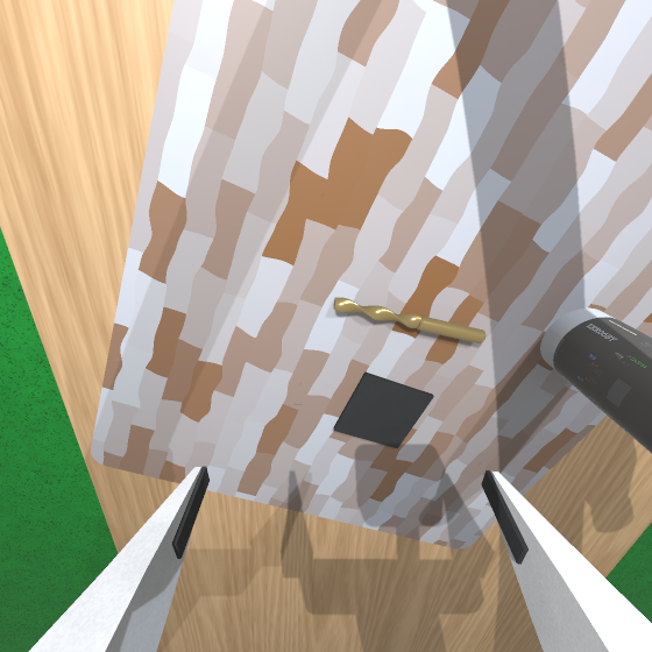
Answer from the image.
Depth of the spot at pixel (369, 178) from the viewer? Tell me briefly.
The camera is separated from the spot at pixel (369, 178) by 19.0 cm.

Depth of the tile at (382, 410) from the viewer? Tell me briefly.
The camera is separated from the tile at (382, 410) by 26.6 cm.

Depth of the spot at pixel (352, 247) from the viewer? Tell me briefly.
The camera is separated from the spot at pixel (352, 247) by 20.8 cm.

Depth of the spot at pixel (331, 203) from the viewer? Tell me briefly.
The camera is separated from the spot at pixel (331, 203) by 19.5 cm.

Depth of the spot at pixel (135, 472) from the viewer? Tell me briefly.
The camera is separated from the spot at pixel (135, 472) by 28.9 cm.

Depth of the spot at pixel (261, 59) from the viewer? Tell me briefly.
The camera is separated from the spot at pixel (261, 59) by 16.4 cm.

